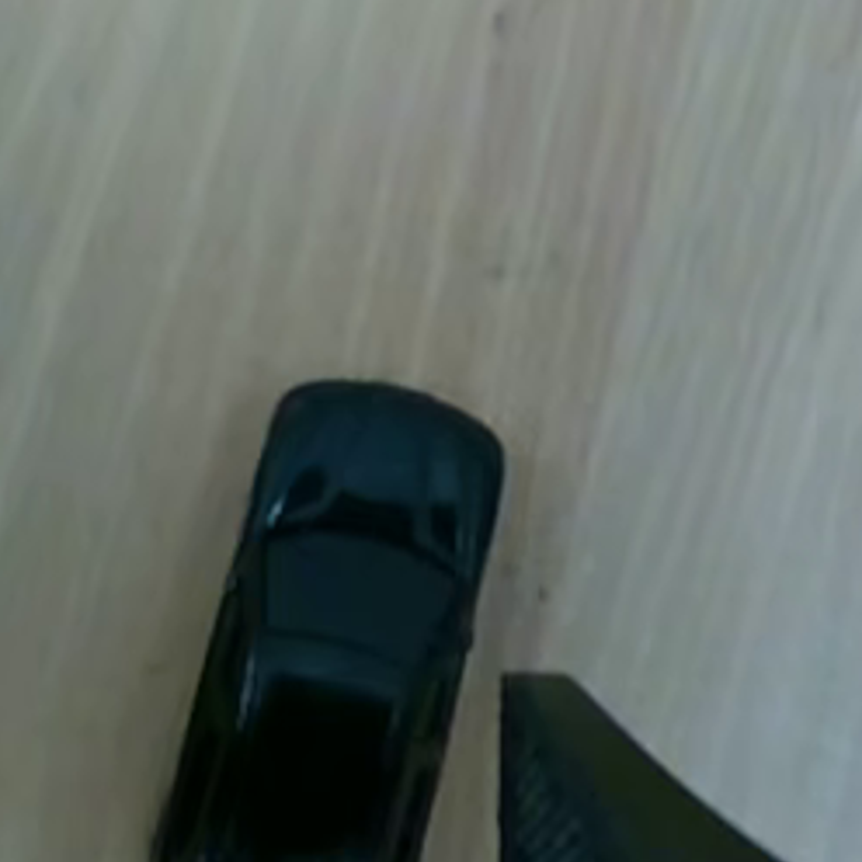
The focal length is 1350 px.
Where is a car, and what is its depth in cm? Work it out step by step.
Position in the image: (321, 696)
Opposite edges: (203, 673), (446, 734)
Span in the image = √((446 − 203)² + (734 − 673)²) = 251 px
True span ≈ 2.6 cm
Depth = focal length × true span ÷ span in the image = 1350 × 2.6 ÷ 251 = 14.0 cm
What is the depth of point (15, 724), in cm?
15.8
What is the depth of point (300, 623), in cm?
14.1
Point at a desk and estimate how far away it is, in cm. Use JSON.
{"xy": [822, 33], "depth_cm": 17.3}
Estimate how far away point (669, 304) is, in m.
0.168
